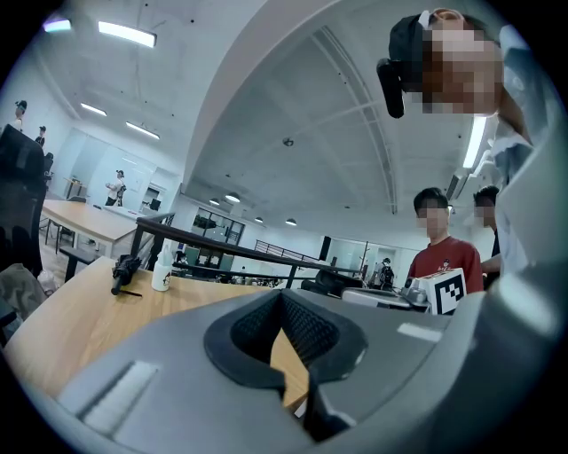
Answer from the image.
- please estimate depth for the surface at (241, 117)
(in m)
- 2.48 m
- If I'm looking through this camera, how far away is the surface at (232, 288)? (in m)
- 0.83 m
- I'd like to know the distance between the surface at (320, 157) and the surface at (280, 271). (in m)
- 4.79 m
- Could you estimate how far the surface at (280, 271) is from the camera? (in m)
- 5.75 m
- Tell me the distance between the camera and the surface at (335, 245). (in m)
- 5.61 m
- Tell me how far into the scene the surface at (320, 157) sits, measured from the camera. (in m)
- 3.16 m
- Tell me the distance between the camera and the surface at (213, 196). (in m)
- 5.72 m
